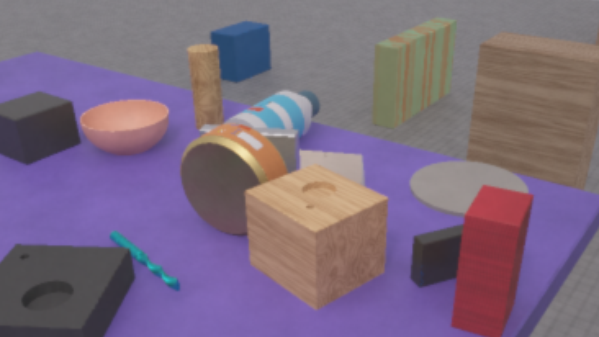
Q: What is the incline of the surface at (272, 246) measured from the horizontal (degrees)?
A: about 90°
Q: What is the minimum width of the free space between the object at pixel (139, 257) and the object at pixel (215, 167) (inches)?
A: about 2 inches
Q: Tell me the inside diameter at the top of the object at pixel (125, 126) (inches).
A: about 3 inches
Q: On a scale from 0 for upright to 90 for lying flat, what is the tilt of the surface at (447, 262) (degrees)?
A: about 0°
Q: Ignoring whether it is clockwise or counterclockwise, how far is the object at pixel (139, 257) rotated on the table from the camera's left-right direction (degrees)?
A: about 49°
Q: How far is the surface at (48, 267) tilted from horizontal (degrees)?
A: about 0°
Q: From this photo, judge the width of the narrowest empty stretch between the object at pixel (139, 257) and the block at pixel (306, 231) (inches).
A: about 2 inches
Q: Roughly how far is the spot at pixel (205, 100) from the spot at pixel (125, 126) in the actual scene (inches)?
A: about 4 inches
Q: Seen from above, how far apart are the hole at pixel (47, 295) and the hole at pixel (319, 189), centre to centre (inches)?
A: about 7 inches
